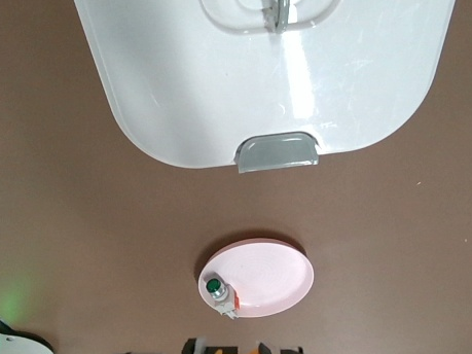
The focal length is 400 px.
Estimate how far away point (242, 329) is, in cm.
75.1
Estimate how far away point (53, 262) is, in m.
0.59
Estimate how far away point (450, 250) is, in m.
0.65
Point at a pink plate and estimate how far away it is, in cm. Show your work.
Position in the image: (269, 274)
Edge pixels: (200, 278), (313, 278)
Apparent size = 313 - 200 = 113 px
True size ≈ 17.9 cm
Distance from the camera = focal length * true size / apparent size = 400 * 17.9 / 113 = 63.4 cm
